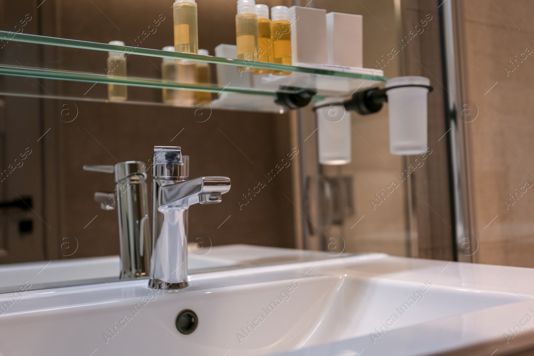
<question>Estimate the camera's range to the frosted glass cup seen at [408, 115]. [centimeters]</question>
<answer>98.0 centimeters</answer>
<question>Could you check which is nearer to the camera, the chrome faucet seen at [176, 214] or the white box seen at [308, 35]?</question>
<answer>The chrome faucet</answer>
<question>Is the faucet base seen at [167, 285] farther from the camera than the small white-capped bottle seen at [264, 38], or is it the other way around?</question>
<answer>The small white-capped bottle</answer>
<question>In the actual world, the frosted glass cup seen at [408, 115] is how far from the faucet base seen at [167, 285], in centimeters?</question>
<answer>41.5 centimeters</answer>
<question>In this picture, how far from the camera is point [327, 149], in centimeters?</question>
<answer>107.2 centimeters</answer>
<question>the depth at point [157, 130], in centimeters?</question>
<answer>96.6 centimeters</answer>
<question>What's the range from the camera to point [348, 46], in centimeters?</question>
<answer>95.9 centimeters</answer>
